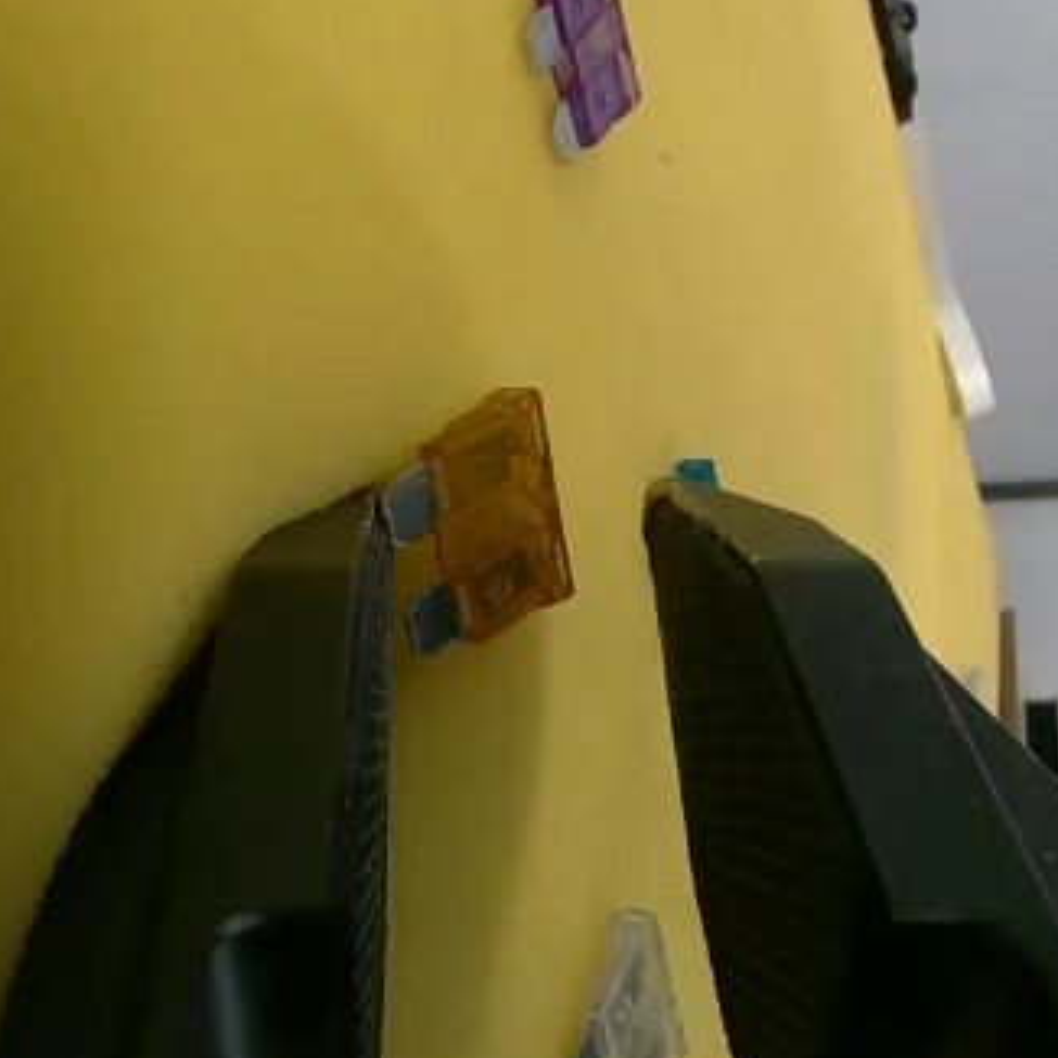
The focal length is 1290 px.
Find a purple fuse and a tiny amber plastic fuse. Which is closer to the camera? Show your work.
Purple fuse: pixel (574, 30), depth ≈ 12.8 cm
Tiny amber plastic fuse: pixel (480, 493), depth ≈ 9.5 cm
Depths: 9.5 < 12.8
Closer to the camera: tiny amber plastic fuse
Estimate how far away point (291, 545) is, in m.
0.079
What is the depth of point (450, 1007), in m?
0.095
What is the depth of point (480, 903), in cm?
10.0
